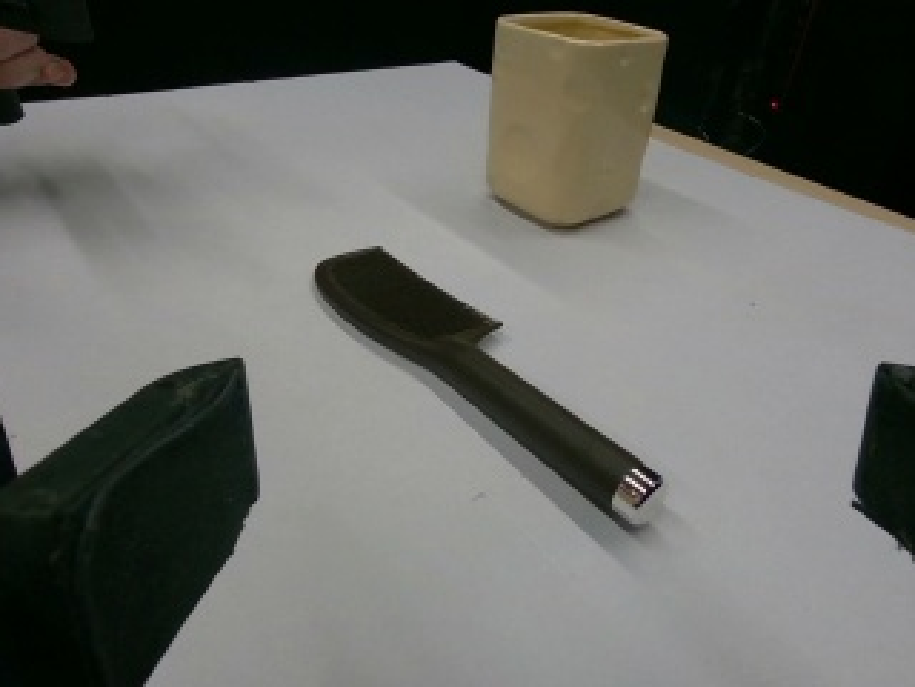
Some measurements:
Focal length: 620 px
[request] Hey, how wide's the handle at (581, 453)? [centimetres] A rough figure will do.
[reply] It measures about 2 centimeters.
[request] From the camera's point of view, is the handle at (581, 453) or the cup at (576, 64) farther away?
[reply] The cup sits farther back.
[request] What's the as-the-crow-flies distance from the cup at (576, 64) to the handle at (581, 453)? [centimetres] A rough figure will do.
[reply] 22 centimeters or so.
